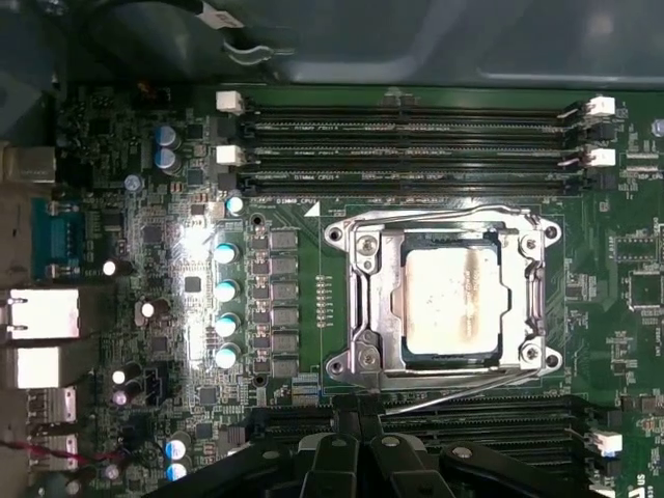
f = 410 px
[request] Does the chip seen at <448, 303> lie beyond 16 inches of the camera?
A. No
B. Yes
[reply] A
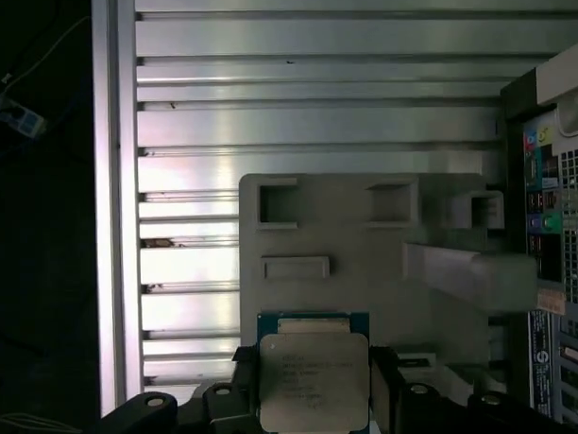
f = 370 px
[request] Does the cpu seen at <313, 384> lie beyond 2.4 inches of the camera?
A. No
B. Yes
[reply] B
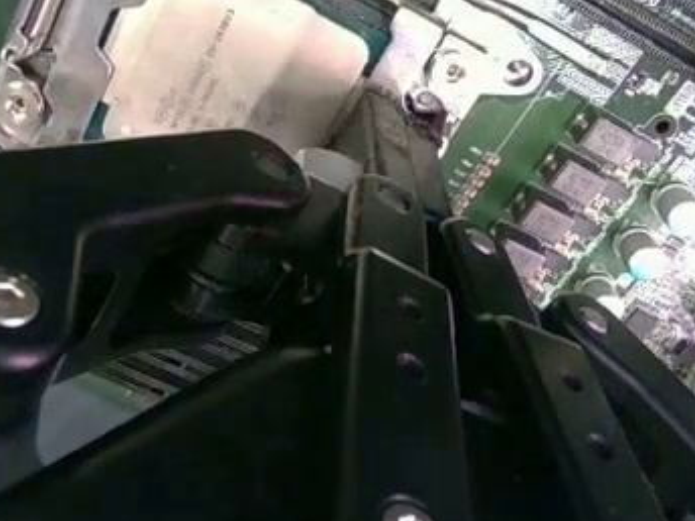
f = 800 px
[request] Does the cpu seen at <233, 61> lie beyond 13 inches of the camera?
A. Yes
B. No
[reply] B
